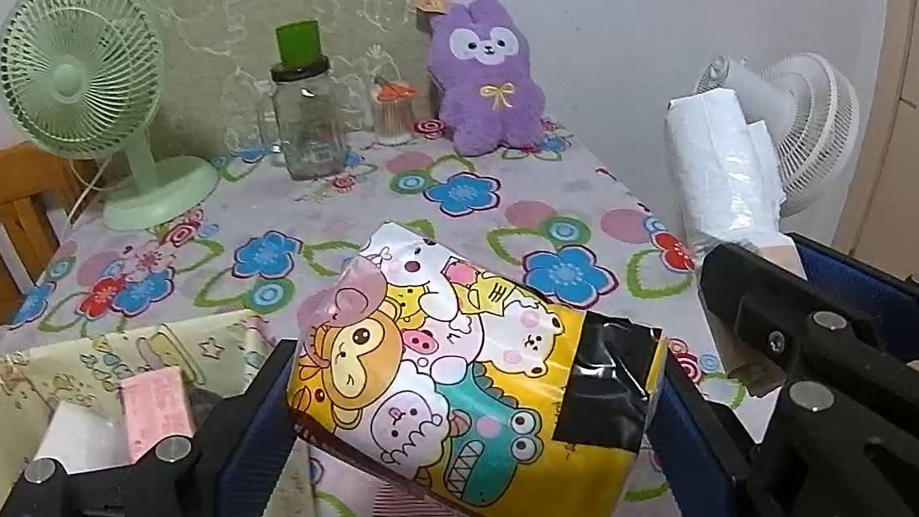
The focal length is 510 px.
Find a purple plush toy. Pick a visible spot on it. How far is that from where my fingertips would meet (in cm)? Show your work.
Where the fingertips would meet: pixel (469, 345), depth ≈ 13.1 cm
Purple plush toy: pixel (476, 52), depth ≈ 63.0 cm
Forward = object depth - fingertip depth = 63.0 - 13.1 = 49.9 cm
Right of the fingertips ≈ 0.8 cm
Down from the fingertips ≈ -24.2 cm
Distance = √(forward² + right² + down²) = √(49.9² + 0.8² + (-24.2)²) = 55.5 cm
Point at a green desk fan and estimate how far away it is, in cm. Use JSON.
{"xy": [78, 62], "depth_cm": 38.1}
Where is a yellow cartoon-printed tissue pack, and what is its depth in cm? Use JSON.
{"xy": [508, 405], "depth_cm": 9.4}
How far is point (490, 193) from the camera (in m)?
0.558
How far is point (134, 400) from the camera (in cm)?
22.2
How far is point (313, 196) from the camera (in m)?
0.575
